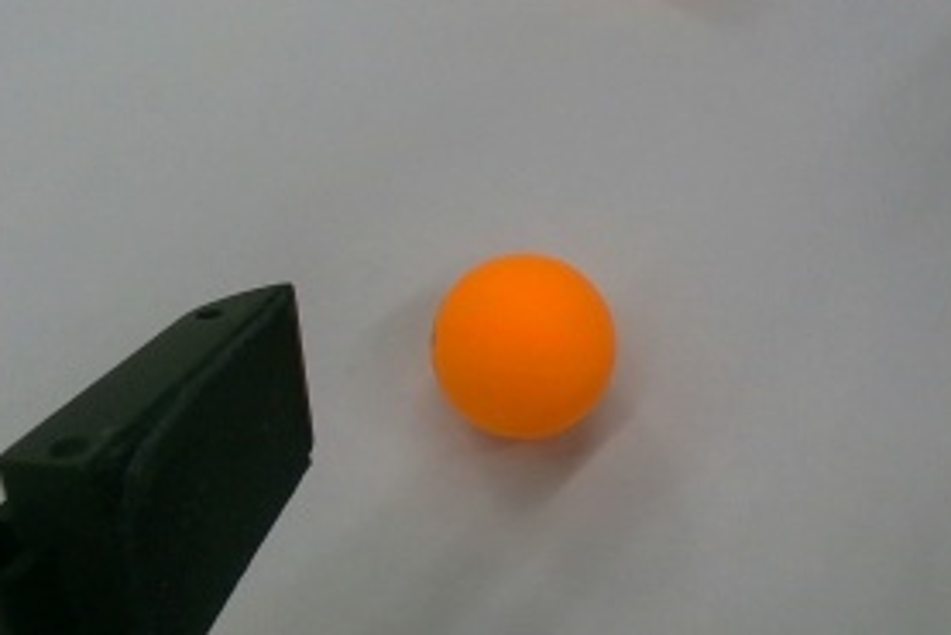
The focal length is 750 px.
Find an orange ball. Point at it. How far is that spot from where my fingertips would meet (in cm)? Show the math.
Where the fingertips would meet: at (641, 348), depth ≈ 11.2 cm
Orange ball: at (526, 344), depth ≈ 14.9 cm
Forward = object depth - fingertip depth = 14.9 - 11.2 = 3.7 cm
Right of the fingertips ≈ -1.9 cm
Down from the fingertips ≈ 0.2 cm
Straight-line distance = sqrt(forward^2 + right^2 + down^2) = sqrt(3.7^2 + (-1.9)^2 + 0.2^2) = 4.2 cm
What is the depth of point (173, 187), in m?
0.198
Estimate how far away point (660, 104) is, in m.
0.238
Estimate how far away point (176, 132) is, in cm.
20.8
